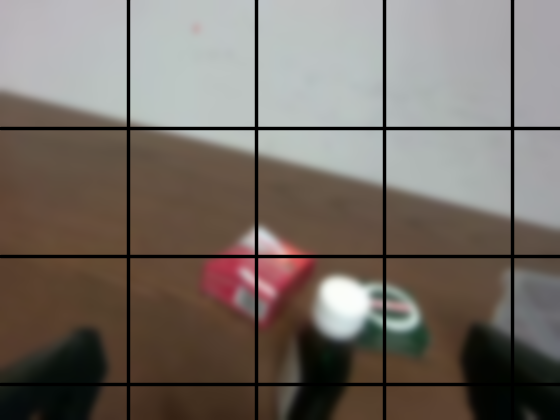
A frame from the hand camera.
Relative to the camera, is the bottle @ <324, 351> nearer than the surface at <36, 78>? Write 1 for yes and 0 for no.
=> 1
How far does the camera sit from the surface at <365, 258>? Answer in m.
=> 0.439 m
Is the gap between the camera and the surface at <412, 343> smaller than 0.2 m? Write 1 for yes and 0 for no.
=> 0
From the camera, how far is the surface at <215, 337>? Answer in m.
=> 0.303 m
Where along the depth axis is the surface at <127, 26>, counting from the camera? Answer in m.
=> 0.553 m
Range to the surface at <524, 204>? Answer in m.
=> 0.607 m
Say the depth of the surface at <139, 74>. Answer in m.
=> 0.585 m
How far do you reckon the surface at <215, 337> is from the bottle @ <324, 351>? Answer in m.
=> 0.123 m
